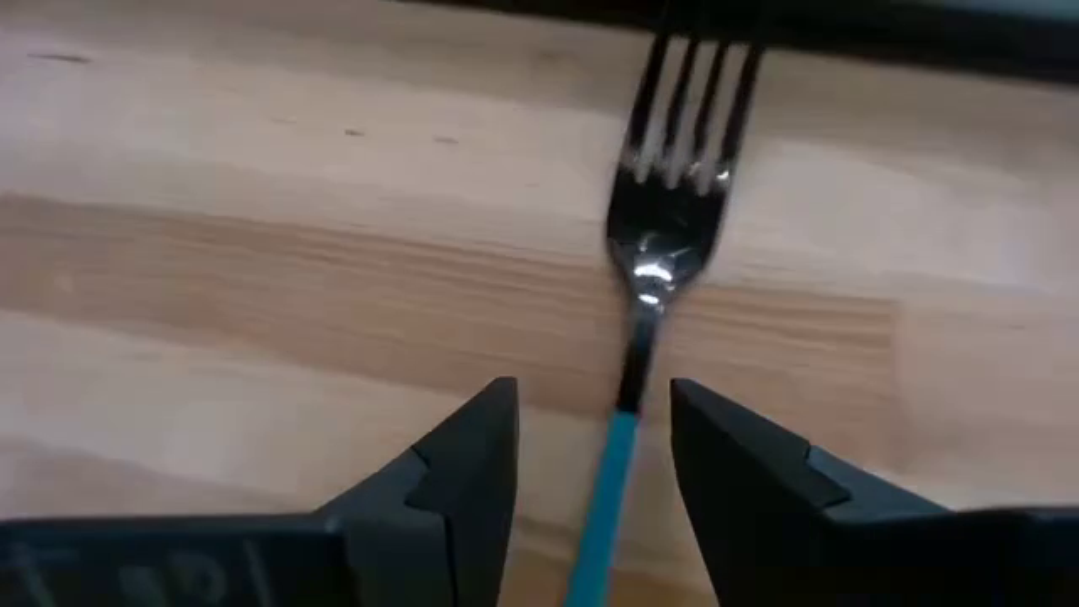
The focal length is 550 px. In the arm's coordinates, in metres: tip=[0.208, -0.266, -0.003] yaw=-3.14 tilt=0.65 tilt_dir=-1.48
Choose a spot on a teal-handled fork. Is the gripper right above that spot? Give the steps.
Teal-handled fork: pixel (649, 289)
Going straight down, the gripper lands at: (601, 399)
Offset right in the picture ≈ 0.011 m
Offset up in the picture ≈ 0.024 m
Picture right, in the arm's axes = (cos(yaw), sin(yaw)) = (cos(-3.14), sin(-3.14)) = (-1.000, -0.002)
Picture up, in the arm's axes = (-sin(yaw), cos(yaw)) = (0.002, -1.000)
Move = offset right * picture right + offset up * picture up = 0.011 * (-1.000, -0.002) + 0.024 * (0.002, -1.000) = (-0.011, -0.024) m
New position = tip + move = (0.208, -0.266) + (-0.011, -0.024) = (0.197, -0.290) m
Distance to move = sqrt((-0.011)^2 + (-0.024)^2) = 0.026 m
Lined up (within 0.02 m)? 0.026 >= 0.02, so no
